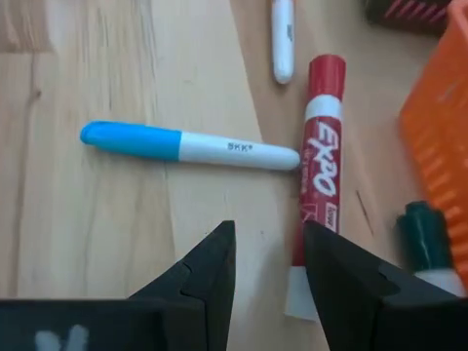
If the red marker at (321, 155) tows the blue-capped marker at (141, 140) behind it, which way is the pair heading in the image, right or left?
right

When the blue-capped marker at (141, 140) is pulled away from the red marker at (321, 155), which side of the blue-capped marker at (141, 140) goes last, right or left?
right

